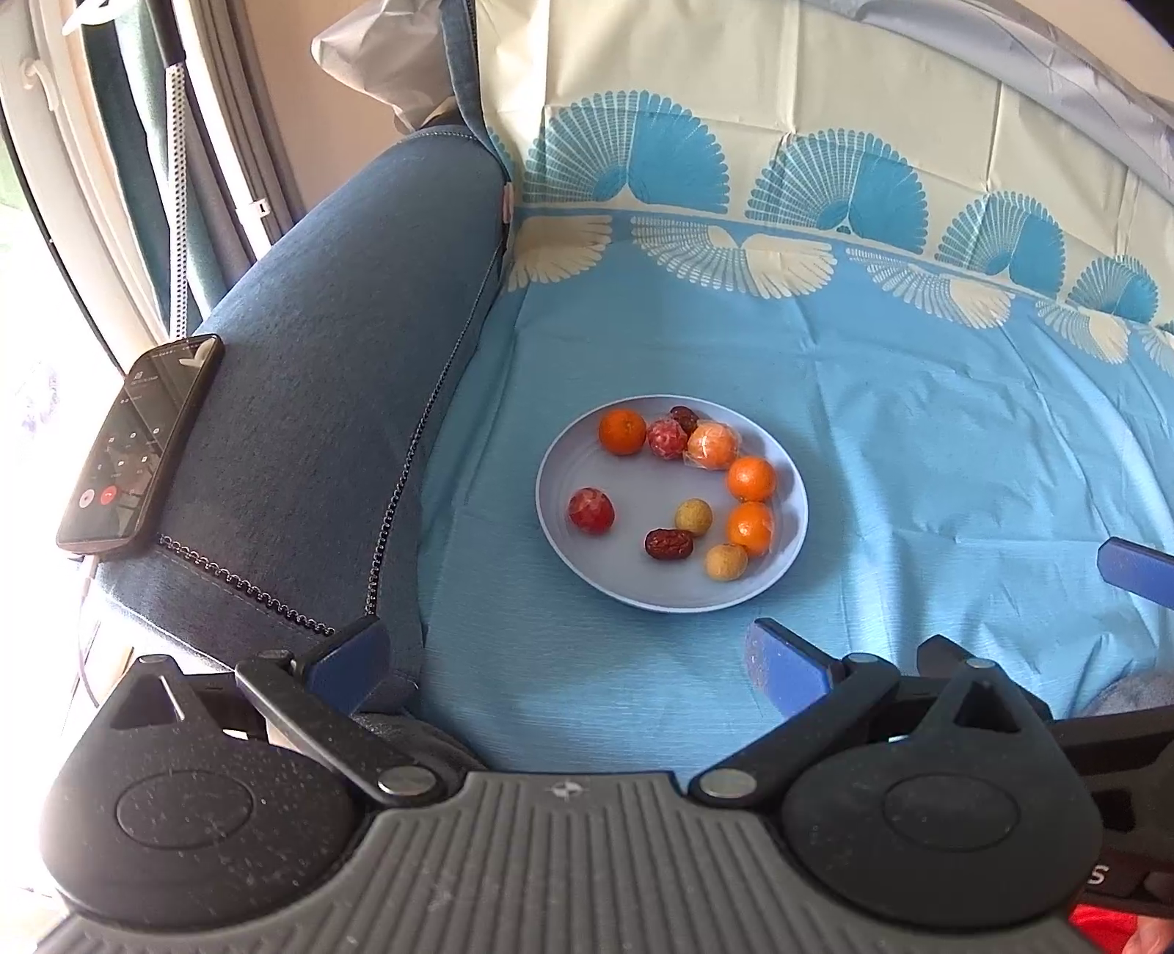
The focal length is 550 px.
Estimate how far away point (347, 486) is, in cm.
30.9
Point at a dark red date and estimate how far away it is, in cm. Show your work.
Pixel: (668, 545)
Edges: (644, 544), (693, 544)
Size in pixels = 693 - 644 = 49 px
Real size ≈ 3.4 cm
Depth = focal length × real size / size in pixels = 550 × 3.4 / 49 = 38.2 cm
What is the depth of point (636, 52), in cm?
50.2
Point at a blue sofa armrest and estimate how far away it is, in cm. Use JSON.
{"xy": [309, 382], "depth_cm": 30.4}
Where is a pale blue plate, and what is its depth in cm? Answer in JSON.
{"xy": [584, 568], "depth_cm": 36.3}
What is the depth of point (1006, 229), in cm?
54.8
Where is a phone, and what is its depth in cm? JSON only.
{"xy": [140, 456], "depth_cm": 23.1}
